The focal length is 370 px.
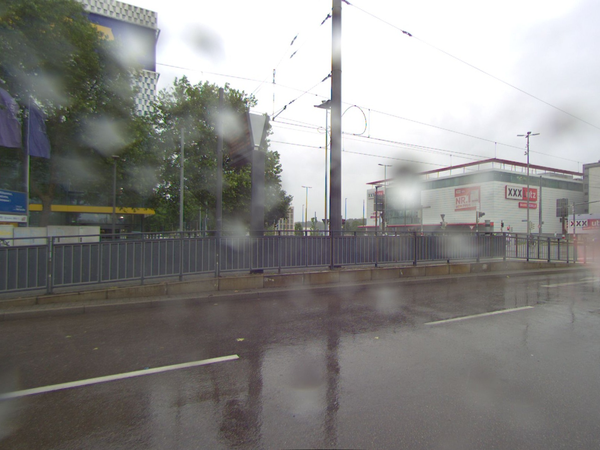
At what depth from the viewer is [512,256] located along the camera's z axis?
13.5 m

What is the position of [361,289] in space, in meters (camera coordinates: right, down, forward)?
(1.54, 1.53, 9.03)

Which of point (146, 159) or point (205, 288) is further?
point (146, 159)

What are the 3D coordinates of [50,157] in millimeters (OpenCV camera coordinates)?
(-21146, -5499, 33123)

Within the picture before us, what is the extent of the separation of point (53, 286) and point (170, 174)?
3031cm

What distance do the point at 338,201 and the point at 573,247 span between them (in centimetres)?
1189

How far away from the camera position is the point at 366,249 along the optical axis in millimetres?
9795

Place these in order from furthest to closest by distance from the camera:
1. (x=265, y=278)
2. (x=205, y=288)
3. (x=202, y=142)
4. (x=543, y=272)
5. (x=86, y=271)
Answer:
(x=202, y=142), (x=543, y=272), (x=265, y=278), (x=205, y=288), (x=86, y=271)

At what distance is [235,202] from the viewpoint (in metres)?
36.1

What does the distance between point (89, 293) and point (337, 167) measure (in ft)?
20.1

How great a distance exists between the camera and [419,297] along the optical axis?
10293 mm

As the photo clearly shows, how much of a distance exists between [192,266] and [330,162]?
171 inches

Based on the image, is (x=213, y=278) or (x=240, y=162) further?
(x=240, y=162)

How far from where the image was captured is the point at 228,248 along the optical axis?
805 cm

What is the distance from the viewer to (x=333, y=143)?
32.2 ft

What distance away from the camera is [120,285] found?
6963mm

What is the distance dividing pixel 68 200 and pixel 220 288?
165 feet

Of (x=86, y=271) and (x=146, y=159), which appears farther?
(x=146, y=159)

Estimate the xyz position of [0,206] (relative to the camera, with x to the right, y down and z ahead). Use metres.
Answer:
(-20.13, -1.19, 26.47)

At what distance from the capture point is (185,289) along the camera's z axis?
748cm

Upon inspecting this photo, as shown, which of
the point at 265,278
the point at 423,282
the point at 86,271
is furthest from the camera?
the point at 423,282

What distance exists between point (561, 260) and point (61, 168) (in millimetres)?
41599

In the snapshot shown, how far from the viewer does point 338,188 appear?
388 inches
